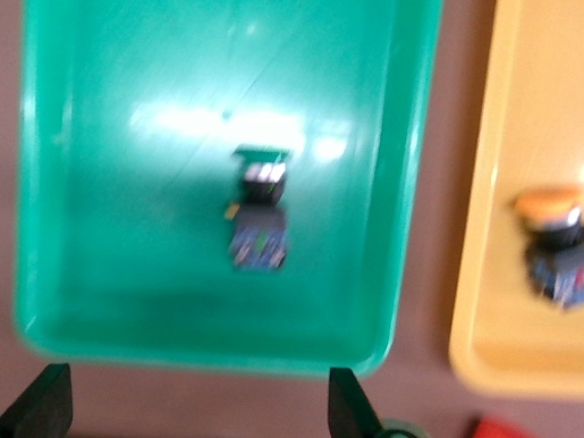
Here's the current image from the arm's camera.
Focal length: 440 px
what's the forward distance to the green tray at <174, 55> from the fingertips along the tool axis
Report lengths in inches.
5.6 inches forward.
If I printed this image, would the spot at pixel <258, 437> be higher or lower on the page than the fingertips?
In the image, the spot at pixel <258, 437> appears lower than the fingertips.
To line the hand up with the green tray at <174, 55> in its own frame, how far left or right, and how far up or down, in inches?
It's 1.1 inches left and 6.0 inches up.
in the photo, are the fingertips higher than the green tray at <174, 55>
No.
